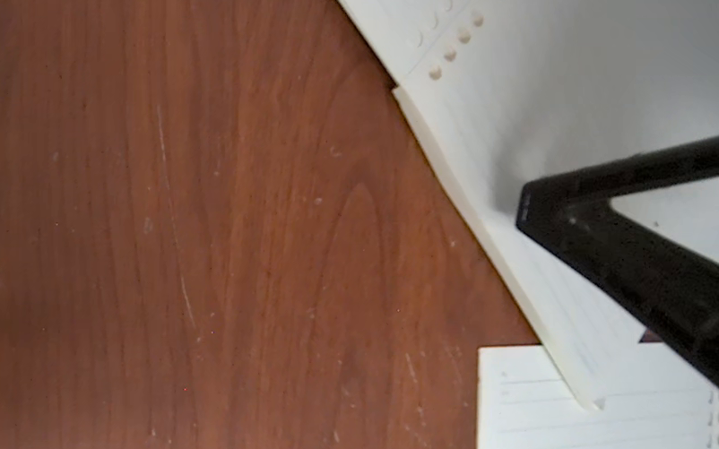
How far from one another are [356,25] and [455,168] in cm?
5.7

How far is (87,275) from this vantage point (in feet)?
0.476

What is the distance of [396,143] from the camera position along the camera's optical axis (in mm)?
218

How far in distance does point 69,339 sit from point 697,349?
0.568ft

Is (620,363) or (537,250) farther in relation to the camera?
(620,363)

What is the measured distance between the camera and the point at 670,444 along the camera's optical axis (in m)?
0.308

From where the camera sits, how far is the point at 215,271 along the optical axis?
0.170 meters

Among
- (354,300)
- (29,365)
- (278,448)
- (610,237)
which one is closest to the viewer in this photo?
(29,365)

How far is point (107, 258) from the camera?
149 millimetres

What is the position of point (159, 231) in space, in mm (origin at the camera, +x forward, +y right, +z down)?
(160, -55, 1)

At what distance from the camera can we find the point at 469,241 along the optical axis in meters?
0.239

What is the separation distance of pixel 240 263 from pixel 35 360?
0.065m

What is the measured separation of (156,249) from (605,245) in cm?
14.2

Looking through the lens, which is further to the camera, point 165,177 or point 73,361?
point 165,177

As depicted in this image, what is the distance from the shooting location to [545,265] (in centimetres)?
26.0

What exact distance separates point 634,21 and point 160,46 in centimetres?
21.4

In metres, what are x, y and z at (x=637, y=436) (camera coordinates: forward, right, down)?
(0.293, 0.111, 0.086)

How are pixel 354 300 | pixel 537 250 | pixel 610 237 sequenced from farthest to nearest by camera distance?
pixel 537 250, pixel 610 237, pixel 354 300

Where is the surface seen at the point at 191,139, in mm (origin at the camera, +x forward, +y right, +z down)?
(168, -47, -23)

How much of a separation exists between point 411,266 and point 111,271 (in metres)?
0.106

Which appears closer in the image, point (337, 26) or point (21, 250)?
point (21, 250)

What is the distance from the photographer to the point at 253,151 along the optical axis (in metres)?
0.181

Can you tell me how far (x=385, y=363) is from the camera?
0.209m
